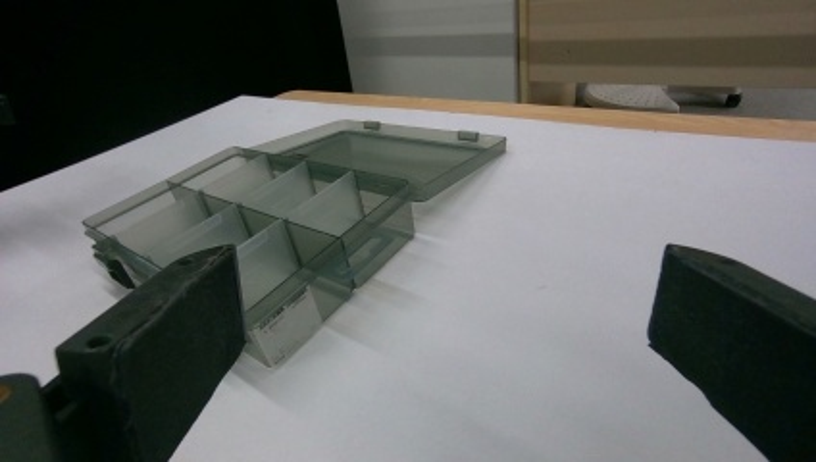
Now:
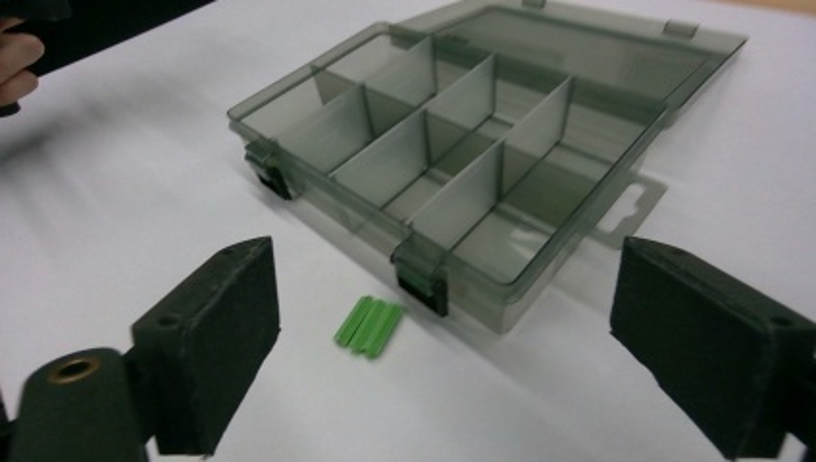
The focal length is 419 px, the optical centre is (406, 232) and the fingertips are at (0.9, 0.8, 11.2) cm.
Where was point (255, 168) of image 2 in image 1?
[101, 264]
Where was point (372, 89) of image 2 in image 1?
[207, 194]
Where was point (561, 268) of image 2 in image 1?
[334, 312]
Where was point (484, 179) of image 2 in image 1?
[277, 250]
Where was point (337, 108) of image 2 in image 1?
[176, 210]
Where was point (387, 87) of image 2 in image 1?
[220, 191]
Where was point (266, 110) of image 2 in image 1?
[122, 218]
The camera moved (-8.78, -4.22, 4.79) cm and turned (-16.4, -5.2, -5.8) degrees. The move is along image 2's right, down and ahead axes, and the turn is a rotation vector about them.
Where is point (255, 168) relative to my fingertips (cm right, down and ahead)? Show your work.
Match in image 1: (101, 264)
Lens distortion: small
With the camera's turn undone = (101, 264) rotated by (16.4, 5.2, 5.8) degrees = (152, 116)
Parallax in x = 152 - 255 = -103 px
Pixels from centre = 152 - 406 = -254 px
Depth = (focal length × move right - pixels from centre × move ahead) / parallax = (419 × (-8.78) - (-254) × 4.79) / (-103) = (-3678.82 - (-1216.66)) / (-103) = -2462.16 / (-103) = 23.9 cm
Right of the camera = (x - centre x) × depth / focal length = (255 - 406) × 23.9 / 419 = -8.6 cm
Down from the camera = (y - centre y) × depth / focal length = (168 - 232) × 23.9 / 419 = -3.7 cm
Offset = (right, down, depth) - fingertips = (-8.6, -3.7, 23.9) - (0.9, 0.8, 11.2) = (-9.5, -4.5, 12.7) cm
Would closing now pinch that exact spot? no
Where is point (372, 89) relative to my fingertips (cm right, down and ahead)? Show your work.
Match in image 1: (207, 194)
Lens distortion: small
With the camera's turn undone = (207, 194) rotated by (16.4, 5.2, 5.8) degrees = (250, 51)
Parallax in x = 250 - 372 = -122 px
Pixels from centre = 250 - 406 = -156 px
Depth = (focal length × move right - pixels from centre × move ahead) / parallax = (419 × (-8.78) - (-156) × 4.79) / (-122) = (-3678.82 - (-747.24)) / (-122) = -2931.58 / (-122) = 24.0 cm
Right of the camera = (x - centre x) × depth / focal length = (372 - 406) × 24.0 / 419 = -1.9 cm
Down from the camera = (y - centre y) × depth / focal length = (89 - 232) × 24.0 / 419 = -8.2 cm
Offset = (right, down, depth) - fingertips = (-1.9, -8.2, 24.0) - (0.9, 0.8, 11.2) = (-2.8, -9.0, 12.8) cm
Would closing now pinch that exact spot? no
